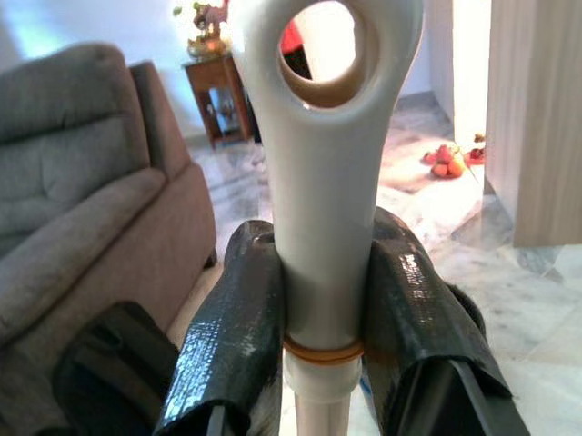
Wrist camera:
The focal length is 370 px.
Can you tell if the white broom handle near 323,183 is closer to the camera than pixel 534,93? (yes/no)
Yes
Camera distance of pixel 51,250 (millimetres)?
835 millimetres
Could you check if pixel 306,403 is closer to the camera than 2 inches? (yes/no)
No
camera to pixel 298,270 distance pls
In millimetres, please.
77 millimetres
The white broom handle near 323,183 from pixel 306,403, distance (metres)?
0.074 metres
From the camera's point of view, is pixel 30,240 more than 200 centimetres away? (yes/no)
No
